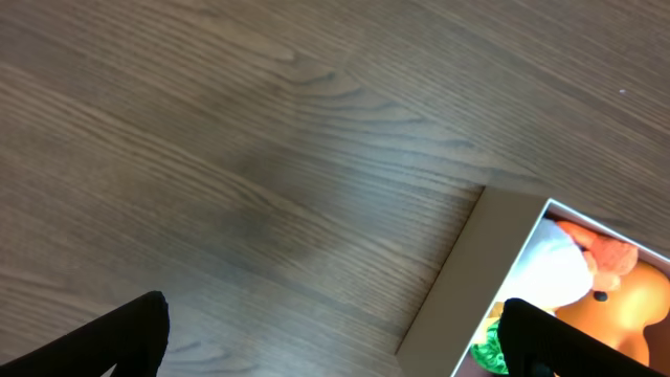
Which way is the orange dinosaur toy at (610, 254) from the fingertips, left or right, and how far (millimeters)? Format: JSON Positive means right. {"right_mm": 207}
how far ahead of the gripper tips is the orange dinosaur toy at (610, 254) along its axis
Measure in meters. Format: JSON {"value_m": 0.136}
